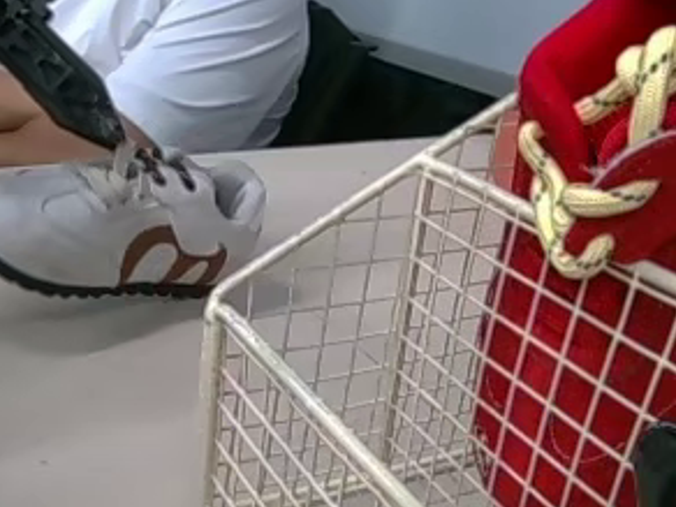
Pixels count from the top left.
Looking through the camera, the surface at (221, 137) is about 913 mm away.
In camera coordinates, the white shirt @ (193, 15) has a depth of 907 mm.
Between the surface at (630, 181) and the white shirt @ (193, 15), the distance is 782 mm.
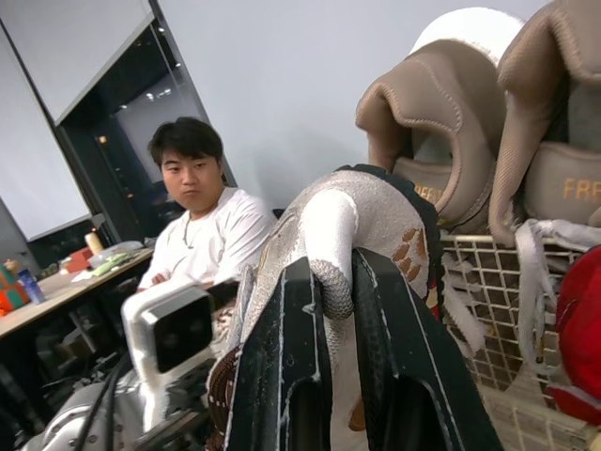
Looking through the camera, the white shirt @ (202, 215) is about 1019 mm away.
In camera coordinates, the surface at (579, 360) has a depth of 135 mm.
Between the white shirt @ (202, 215) and the surface at (548, 170), the distance is 931 mm.
